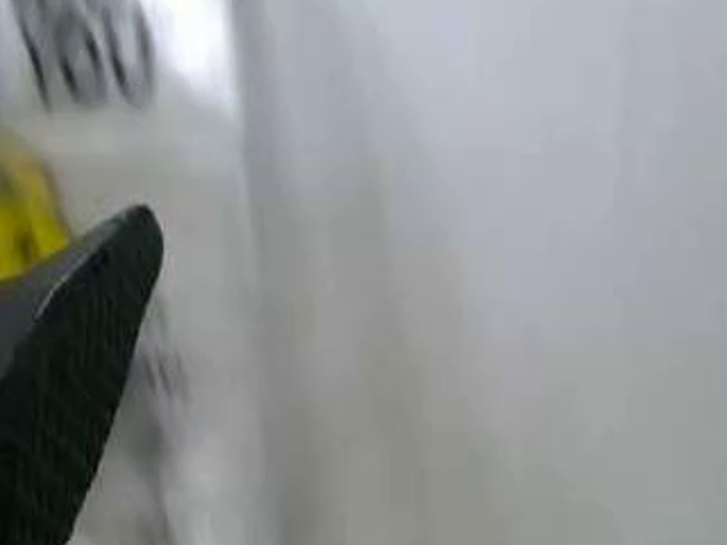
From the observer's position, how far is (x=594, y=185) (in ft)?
1.488

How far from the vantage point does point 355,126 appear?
1.473 ft

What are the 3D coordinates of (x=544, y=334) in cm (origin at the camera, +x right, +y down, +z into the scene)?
(11.7, 3.0, 47.6)

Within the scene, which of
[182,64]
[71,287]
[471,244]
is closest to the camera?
[71,287]

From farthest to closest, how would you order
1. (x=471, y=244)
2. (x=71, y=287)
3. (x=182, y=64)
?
(x=471, y=244) → (x=182, y=64) → (x=71, y=287)

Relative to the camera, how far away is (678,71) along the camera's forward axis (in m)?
0.437

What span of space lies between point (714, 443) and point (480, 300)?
0.178m

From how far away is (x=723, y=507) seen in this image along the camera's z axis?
502mm

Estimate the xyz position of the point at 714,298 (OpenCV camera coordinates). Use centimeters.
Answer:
(22.7, 1.3, 46.8)

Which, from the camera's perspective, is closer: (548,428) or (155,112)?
(155,112)

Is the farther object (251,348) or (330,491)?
(330,491)

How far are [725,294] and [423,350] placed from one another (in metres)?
0.197

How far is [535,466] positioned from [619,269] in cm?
11.5

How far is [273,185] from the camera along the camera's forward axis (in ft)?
1.503

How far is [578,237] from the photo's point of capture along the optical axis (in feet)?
1.513

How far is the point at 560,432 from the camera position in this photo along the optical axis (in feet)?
1.613

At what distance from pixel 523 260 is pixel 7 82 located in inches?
12.26

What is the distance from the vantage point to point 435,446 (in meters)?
0.496

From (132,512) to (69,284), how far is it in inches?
15.11

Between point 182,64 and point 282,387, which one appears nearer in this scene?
point 182,64

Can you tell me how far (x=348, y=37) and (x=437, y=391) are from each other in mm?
180

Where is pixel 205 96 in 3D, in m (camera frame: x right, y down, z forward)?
(-0.080, -0.067, 0.373)

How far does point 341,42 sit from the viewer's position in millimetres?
438
